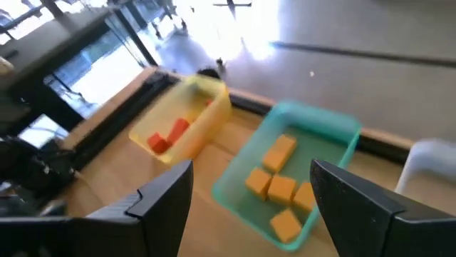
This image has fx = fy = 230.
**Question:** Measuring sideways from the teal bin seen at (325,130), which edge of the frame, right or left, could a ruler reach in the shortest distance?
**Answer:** right

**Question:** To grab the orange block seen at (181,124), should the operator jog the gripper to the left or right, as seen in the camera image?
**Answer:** left

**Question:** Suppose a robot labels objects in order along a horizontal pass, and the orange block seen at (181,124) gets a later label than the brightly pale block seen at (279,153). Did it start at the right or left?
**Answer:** right

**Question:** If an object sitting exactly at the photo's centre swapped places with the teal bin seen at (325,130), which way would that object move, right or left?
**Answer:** right

